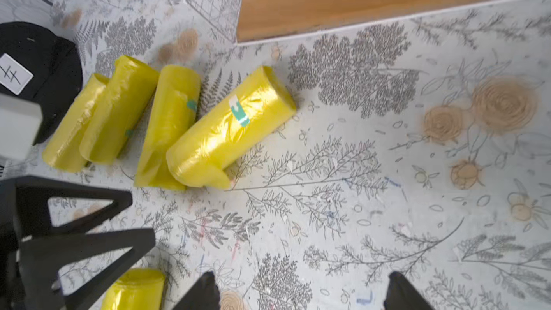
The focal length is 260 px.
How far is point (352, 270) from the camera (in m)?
0.212
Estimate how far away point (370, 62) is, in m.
0.243
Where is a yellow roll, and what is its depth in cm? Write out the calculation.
Position in the image: (121, 103)
Opposite edges: (96, 162), (141, 62)
Span in pixels = √((141 - 96)² + (162 - 62)²) = 110 px
Real span ≈ 13.9 cm
Distance from the camera = focal length × real span / span in pixels = 260 × 13.9 / 110 = 32.9 cm
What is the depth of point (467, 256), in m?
0.182
